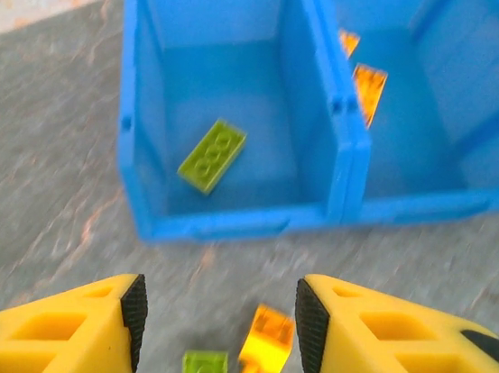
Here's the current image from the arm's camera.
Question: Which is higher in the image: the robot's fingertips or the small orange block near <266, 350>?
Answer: The robot's fingertips are higher in the image.

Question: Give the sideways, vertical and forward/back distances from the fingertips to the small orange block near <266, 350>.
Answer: Go 34 mm right, 165 mm down and 102 mm forward.

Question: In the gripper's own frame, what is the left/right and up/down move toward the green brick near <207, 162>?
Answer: In the gripper frame, pointing the fingers straight at the green brick near <207, 162> calls for a shift of 12 mm left and 69 mm down.

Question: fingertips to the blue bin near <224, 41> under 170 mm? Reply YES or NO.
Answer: NO.

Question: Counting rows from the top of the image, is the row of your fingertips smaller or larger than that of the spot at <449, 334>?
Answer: The row number is smaller for the fingertips.

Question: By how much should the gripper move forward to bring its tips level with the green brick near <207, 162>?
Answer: 216 mm.

